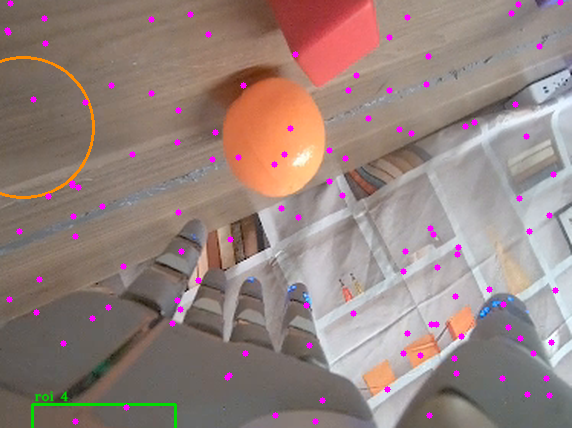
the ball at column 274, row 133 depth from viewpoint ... 214 mm
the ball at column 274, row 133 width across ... 71 mm
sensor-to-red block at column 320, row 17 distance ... 151 mm
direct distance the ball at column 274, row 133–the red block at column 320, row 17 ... 73 mm
